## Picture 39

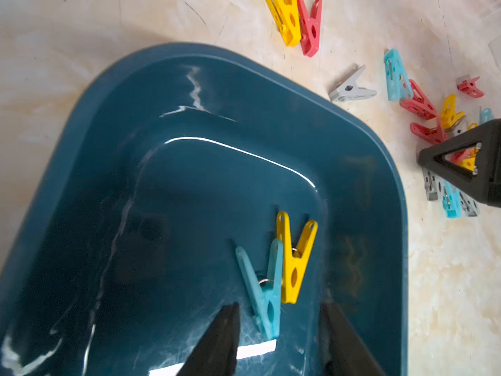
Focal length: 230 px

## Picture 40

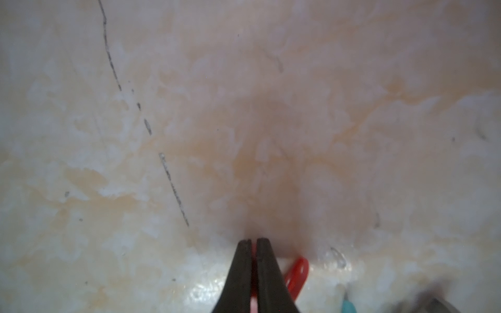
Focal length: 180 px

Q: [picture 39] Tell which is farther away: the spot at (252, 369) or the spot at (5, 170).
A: The spot at (252, 369).
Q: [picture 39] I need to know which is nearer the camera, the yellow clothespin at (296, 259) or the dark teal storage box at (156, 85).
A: The dark teal storage box.
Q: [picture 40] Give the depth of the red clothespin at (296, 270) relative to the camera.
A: About 96mm.
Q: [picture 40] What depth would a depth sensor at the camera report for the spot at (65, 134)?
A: About 108mm.
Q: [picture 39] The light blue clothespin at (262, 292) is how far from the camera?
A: About 146mm.
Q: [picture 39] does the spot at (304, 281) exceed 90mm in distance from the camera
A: Yep.
